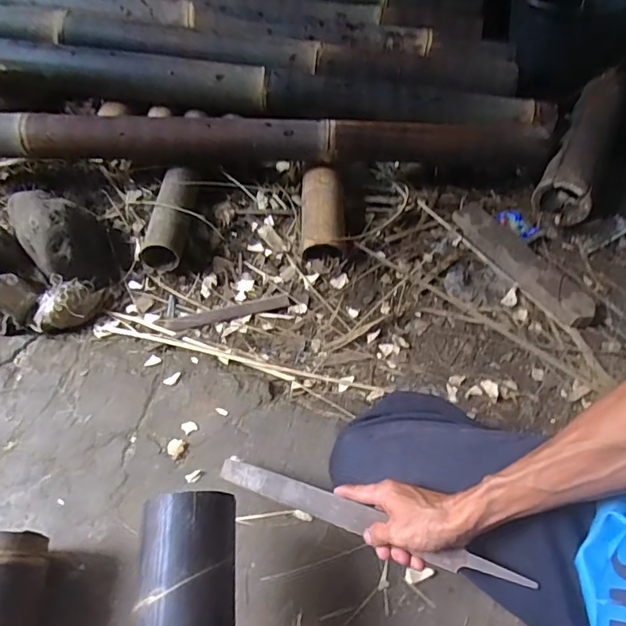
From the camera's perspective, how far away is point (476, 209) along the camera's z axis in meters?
0.90

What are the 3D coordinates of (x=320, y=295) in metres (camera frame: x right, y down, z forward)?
(0.013, -0.030, 0.812)

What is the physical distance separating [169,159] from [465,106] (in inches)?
21.54

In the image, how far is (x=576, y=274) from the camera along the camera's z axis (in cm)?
83.9

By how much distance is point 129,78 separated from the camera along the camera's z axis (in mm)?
883

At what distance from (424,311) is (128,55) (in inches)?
27.63

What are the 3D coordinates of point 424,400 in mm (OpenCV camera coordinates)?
(132, 103, 577)

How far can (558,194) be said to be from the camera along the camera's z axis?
32.79 inches

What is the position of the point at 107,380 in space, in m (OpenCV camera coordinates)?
(-0.294, 0.096, 0.702)

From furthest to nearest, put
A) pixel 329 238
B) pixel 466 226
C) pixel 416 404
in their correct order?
pixel 466 226, pixel 329 238, pixel 416 404

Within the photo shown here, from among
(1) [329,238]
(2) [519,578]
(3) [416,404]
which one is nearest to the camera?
(2) [519,578]

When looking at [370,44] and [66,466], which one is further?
[370,44]

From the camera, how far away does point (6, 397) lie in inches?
27.19

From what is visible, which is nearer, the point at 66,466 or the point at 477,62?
the point at 66,466

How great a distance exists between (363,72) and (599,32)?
0.66 meters

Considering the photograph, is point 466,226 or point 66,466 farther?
point 466,226

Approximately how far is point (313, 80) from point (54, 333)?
62.8 cm

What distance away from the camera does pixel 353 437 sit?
56.5 cm

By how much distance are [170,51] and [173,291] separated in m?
0.46

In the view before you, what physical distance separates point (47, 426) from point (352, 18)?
0.93 m

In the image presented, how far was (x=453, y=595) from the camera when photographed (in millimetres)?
555

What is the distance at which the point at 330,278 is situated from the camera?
0.82m

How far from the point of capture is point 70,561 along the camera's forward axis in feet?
1.91
